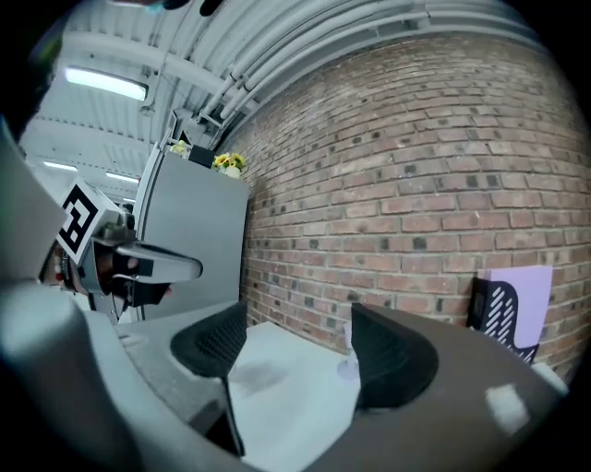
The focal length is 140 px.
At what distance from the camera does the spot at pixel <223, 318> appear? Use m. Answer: ~0.062 m
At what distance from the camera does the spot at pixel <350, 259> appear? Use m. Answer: ~0.458 m
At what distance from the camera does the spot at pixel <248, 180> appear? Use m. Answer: ~0.968 m
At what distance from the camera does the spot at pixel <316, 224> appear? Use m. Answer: ~0.561 m
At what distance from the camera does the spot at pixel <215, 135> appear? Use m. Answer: ~1.408 m
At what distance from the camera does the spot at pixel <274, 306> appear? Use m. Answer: ~0.647 m
